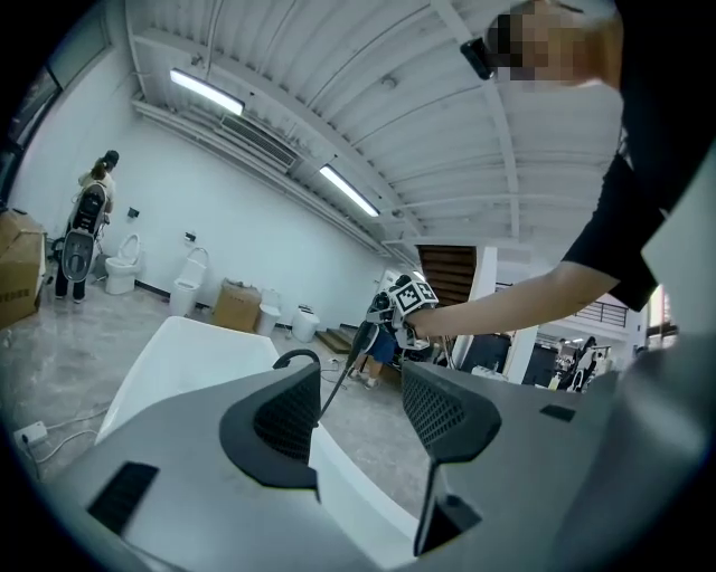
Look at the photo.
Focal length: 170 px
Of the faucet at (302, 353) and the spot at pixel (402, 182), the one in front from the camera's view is the faucet at (302, 353).
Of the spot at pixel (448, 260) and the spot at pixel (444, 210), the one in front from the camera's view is the spot at pixel (444, 210).
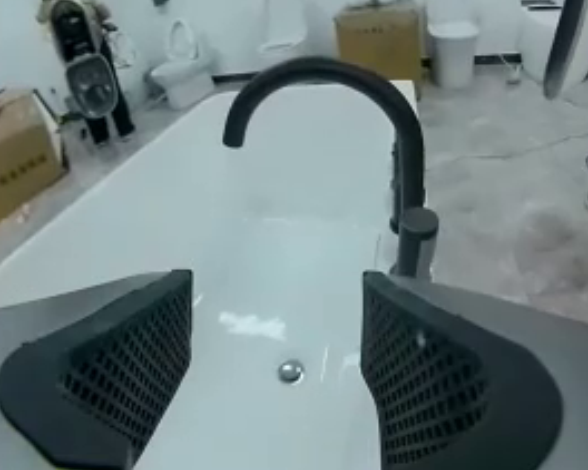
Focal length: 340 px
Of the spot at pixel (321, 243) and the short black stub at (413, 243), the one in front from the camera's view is the short black stub at (413, 243).
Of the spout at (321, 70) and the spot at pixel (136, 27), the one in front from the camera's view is the spout at (321, 70).
